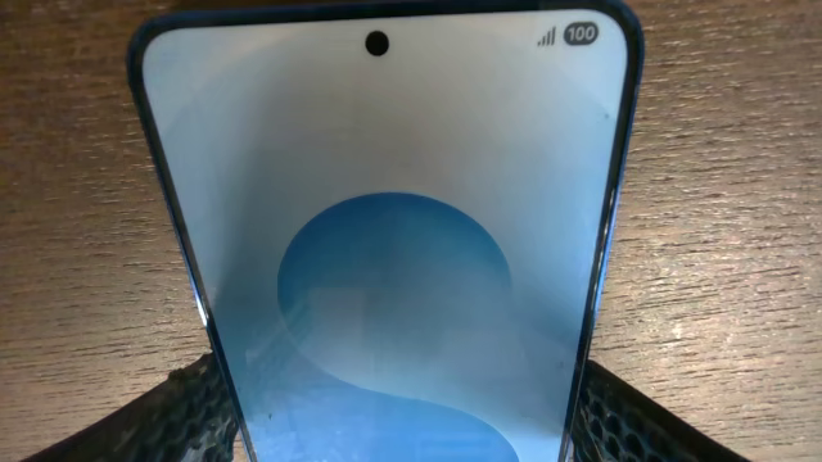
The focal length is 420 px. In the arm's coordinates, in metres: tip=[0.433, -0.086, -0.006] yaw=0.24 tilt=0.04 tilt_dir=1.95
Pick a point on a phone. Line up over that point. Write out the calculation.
Phone: at (389, 139)
Going straight down, the gripper lands at: (407, 379)
Gap right in the image ≈ -0.002 m
Gap up in the image ≈ 0.057 m
Image right, in the arm's axes = (cos(yaw), sin(yaw)) = (cos(0.24), sin(0.24)) = (0.971, 0.238)
Image up, in the arm's axes = (-sin(yaw), cos(yaw)) = (-0.238, 0.971)
Move = gap right * image right + gap up * image up = -0.002 * (0.971, 0.238) + 0.057 * (-0.238, 0.971) = (-0.016, 0.055) m
Goal = tip + move = (0.433, -0.086) + (-0.016, 0.055) = (0.417, -0.031) m
Distance to move = sqrt((-0.016)^2 + 0.055^2) = 0.057 m
Already lined up (within 0.02 m)? 0.057 >= 0.02, so no
